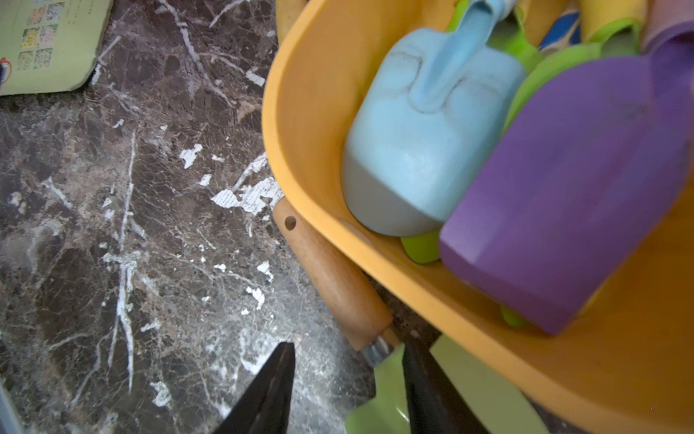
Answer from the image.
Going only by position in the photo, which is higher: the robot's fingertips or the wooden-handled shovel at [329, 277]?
The wooden-handled shovel at [329, 277].
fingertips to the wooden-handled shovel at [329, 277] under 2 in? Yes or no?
Yes.
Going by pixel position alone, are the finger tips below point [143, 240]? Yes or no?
Yes.
